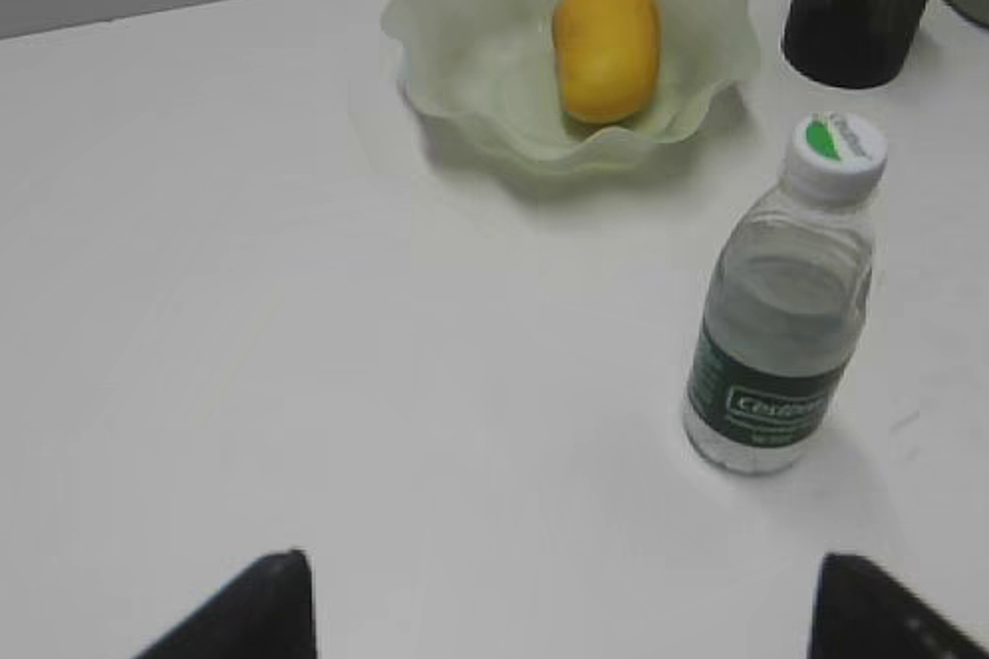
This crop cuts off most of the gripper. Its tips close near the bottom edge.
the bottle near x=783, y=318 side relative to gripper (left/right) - Right.
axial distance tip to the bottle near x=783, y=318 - 233 mm.
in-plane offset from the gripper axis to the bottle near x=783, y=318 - Right by 83 mm, down by 35 mm.
